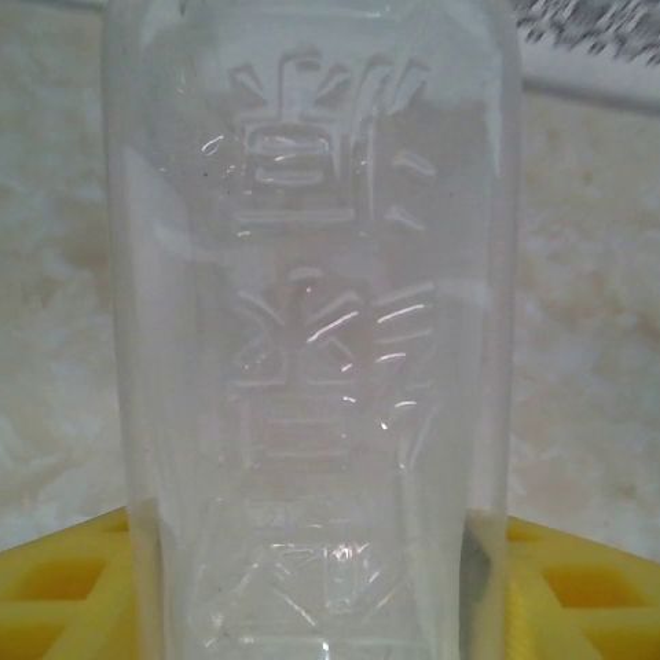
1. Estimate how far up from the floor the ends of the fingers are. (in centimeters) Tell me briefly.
The fingertips are 23.3 cm off the floor.
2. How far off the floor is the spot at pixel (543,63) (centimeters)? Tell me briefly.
The spot at pixel (543,63) is 1.7 cm above the floor.
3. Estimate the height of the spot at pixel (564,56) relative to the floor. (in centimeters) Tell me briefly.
Relative to the floor, the height of the spot at pixel (564,56) is 2.7 cm.
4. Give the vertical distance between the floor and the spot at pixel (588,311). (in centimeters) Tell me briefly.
The spot at pixel (588,311) is 0.0 cm above the floor.
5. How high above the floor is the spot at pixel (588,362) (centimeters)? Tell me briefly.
Measured up from the floor, the spot at pixel (588,362) is at 0.0 cm.
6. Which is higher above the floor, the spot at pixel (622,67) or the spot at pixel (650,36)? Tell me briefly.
The one that's higher is the spot at pixel (650,36).
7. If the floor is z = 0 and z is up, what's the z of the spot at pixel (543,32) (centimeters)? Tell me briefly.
Measured up from the floor, the spot at pixel (543,32) is at 4.5 cm.
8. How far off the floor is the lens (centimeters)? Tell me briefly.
The lens's height over the floor is 33.0 cm.
